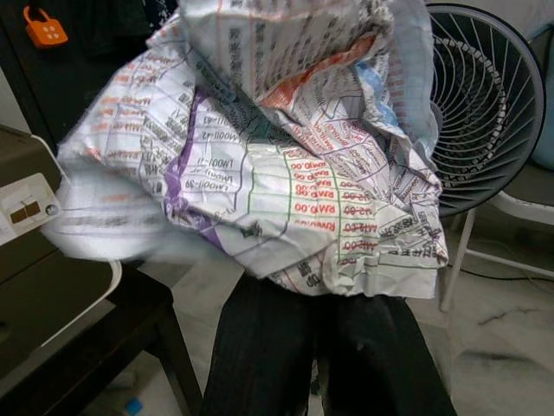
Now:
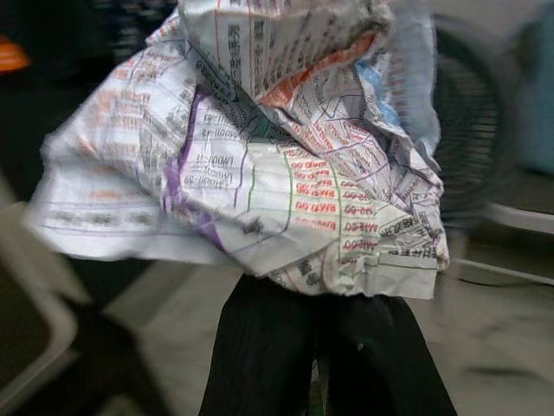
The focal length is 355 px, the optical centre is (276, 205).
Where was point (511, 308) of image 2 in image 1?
[512, 299]
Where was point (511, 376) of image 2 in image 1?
[509, 361]
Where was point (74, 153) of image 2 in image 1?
moved
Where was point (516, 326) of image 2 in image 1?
[516, 316]
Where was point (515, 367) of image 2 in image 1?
[513, 353]
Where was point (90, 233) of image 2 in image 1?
moved
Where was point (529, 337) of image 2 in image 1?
[528, 327]
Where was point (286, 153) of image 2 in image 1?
moved
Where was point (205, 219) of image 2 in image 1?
moved
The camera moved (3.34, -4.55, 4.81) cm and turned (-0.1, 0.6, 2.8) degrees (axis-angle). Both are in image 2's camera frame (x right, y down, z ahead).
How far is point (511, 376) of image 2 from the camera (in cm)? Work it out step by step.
Match in image 1: (509, 361)
Lens distortion: small
Corrected for the turn = (509, 361) rotated by (0.1, -0.6, -2.8) degrees = (511, 348)
Shift in y = 348 - 376 = -28 px
Pixels from centre = 348 - 205 = 143 px
Depth = (focal length * move down - pixels from centre * move ahead) / shift = (355 * (-4.55) - 143 * 4.81) / (-28) = (-1615.25 - 687.83) / (-28) = -2303.08 / (-28) = 82.3 cm
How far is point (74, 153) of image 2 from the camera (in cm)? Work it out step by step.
Match in image 1: it moved, so can't triangulate
Depth by eye: about 7.0 cm
